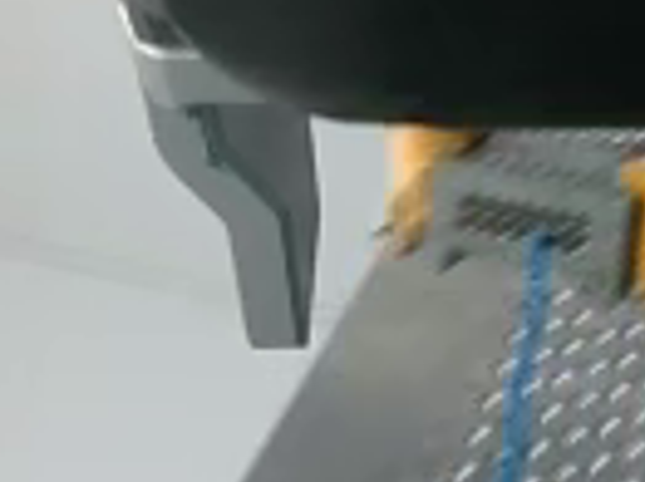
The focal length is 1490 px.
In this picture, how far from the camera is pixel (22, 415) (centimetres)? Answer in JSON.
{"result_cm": 164.2}
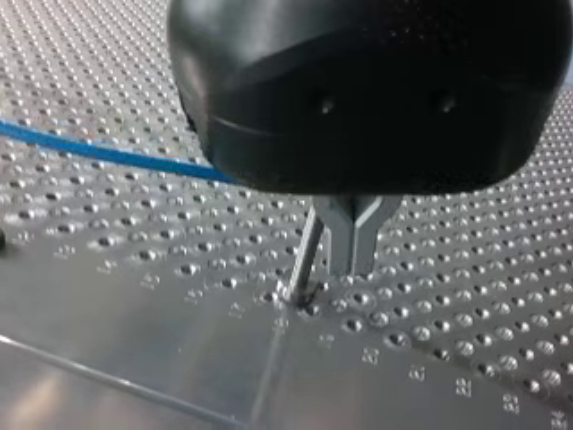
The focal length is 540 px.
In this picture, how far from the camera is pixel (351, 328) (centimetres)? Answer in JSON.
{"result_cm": 23.9}
